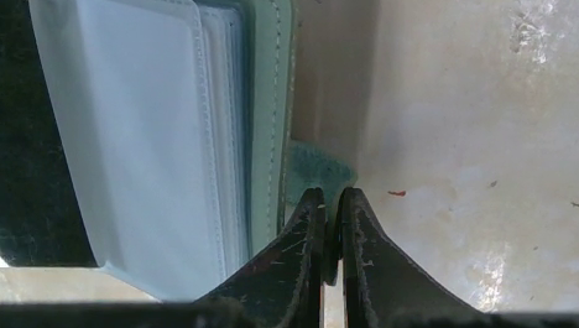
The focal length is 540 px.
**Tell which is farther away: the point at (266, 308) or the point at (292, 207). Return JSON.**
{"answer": "point at (292, 207)"}

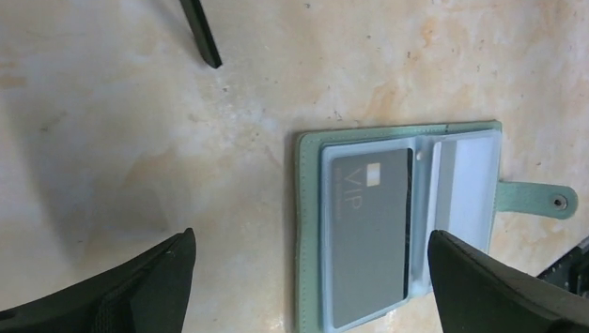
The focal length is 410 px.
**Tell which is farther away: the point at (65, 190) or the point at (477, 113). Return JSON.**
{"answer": "point at (477, 113)"}

